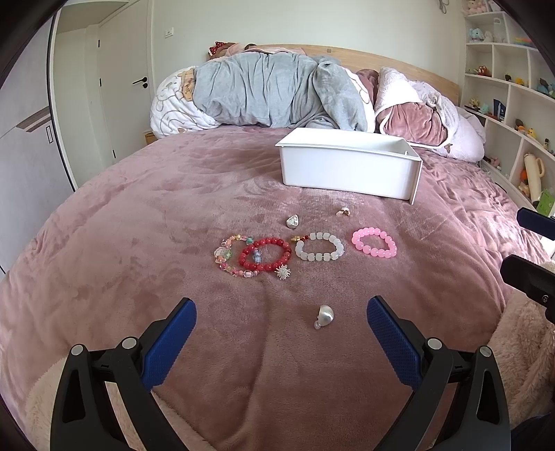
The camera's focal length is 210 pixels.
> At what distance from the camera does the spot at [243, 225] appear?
It's 355 millimeters away.
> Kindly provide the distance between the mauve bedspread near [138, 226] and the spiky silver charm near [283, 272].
approx 297 millimeters
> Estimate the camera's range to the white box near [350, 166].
About 385 millimeters from the camera.
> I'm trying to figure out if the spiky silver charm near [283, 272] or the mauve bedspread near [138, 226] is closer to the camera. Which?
It's the spiky silver charm.
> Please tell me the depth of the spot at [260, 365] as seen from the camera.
Looks like 190 millimeters.
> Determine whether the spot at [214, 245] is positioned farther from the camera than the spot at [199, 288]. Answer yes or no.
yes
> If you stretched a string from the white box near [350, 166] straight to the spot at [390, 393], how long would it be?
roughly 380 millimeters
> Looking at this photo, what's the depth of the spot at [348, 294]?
Estimated at 238 millimeters.
